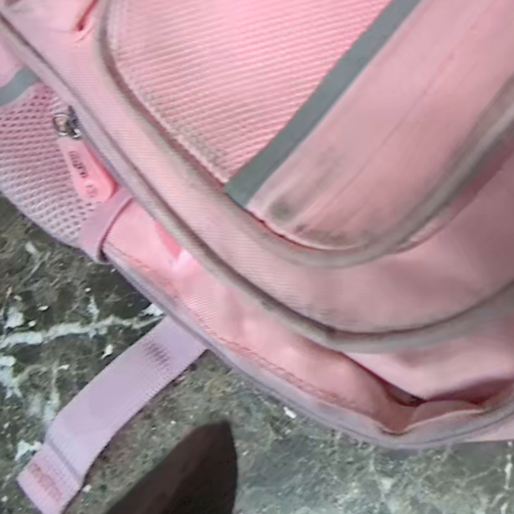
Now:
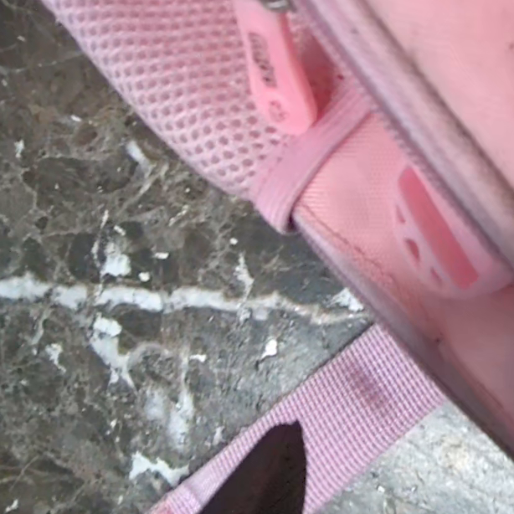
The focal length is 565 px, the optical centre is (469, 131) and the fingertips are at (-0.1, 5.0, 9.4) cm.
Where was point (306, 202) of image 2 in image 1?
[108, 239]
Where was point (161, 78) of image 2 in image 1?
[29, 186]
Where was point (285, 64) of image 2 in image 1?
[92, 163]
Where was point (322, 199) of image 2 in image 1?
[117, 236]
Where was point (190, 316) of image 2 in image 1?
[59, 342]
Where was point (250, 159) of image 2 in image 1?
[78, 221]
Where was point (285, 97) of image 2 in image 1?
[95, 181]
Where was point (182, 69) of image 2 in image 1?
[41, 180]
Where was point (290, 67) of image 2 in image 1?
[94, 164]
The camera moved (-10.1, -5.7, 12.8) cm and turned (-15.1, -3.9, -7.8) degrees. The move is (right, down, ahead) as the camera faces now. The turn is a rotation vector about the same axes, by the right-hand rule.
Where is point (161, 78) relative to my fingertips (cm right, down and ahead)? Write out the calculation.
In image 1: (29, 186)
Lens distortion: small, but non-square pixels can throw off triangulation
Estimated depth: about 12.7 cm
Right of the camera = (x - centre x) * depth / focal length = (161 - 469) * 12.7 / 565 = -6.9 cm
Down from the camera = (y - centre y) * depth / focal length = (78 - 131) * 12.7 / 565 = -1.2 cm
Offset = (right, down, depth) - fingertips = (-6.9, -1.2, 12.7) - (-0.1, 5.0, 9.4) = (-6.8, -6.2, 3.3) cm
If I closed now, would that point be between the fingertips? no
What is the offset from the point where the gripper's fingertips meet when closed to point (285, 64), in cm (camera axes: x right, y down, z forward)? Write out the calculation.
In image 1: (92, 163)
Lens distortion: small
With the camera's turn undone = (92, 163) rotated by (15.1, 3.9, 7.8) degrees = (144, -34)
Disparity in x = 144 - 285 = -141 px
Pixels from centre = 144 - 469 = -325 px
Depth = (focal length * move right - pixels from centre * move ahead) / disparity = (565 * (-10.1) - (-325) * 12.8) / (-141) = (-5706.5 - (-4160)) / (-141) = -1546.5 / (-141) = 11.0 cm
Right of the camera = (x - centre x) * depth / focal length = (285 - 469) * 11.0 / 565 = -3.6 cm
Down from the camera = (y - centre y) * depth / focal length = (64 - 131) * 11.0 / 565 = -1.3 cm
Offset = (right, down, depth) - fingertips = (-3.6, -1.3, 11.0) - (-0.1, 5.0, 9.4) = (-3.5, -6.3, 1.6) cm
If I closed now, would that point be between the fingertips? no
